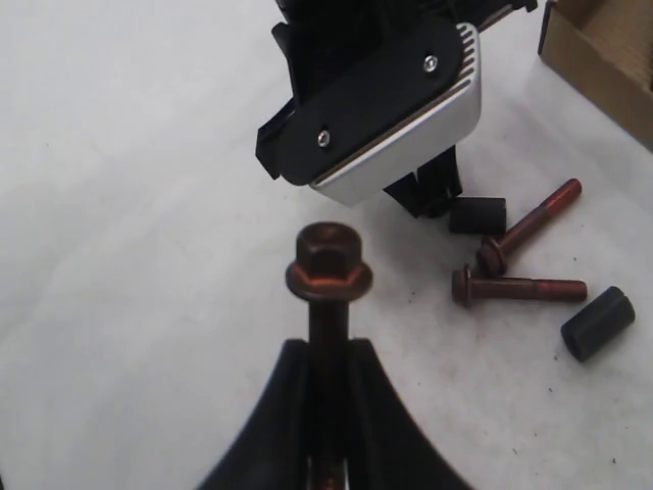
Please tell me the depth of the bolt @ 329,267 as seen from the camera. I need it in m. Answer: 0.098 meters
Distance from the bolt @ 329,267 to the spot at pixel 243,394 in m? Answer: 0.204 meters
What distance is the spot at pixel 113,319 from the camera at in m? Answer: 0.312 meters
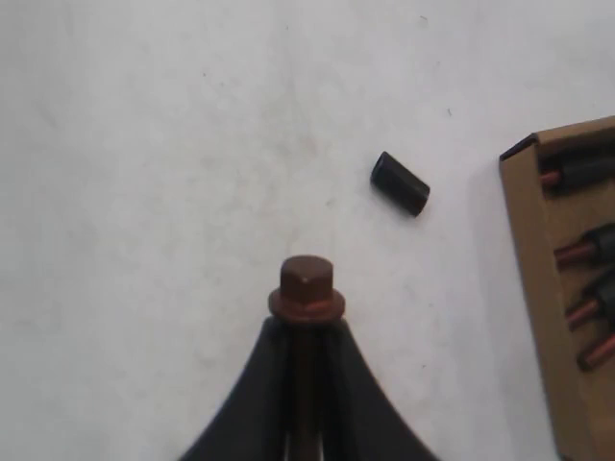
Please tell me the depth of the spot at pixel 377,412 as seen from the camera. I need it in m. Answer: 0.081 meters
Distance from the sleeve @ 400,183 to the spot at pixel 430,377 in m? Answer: 0.109 meters
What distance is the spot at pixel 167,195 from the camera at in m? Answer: 0.256 meters
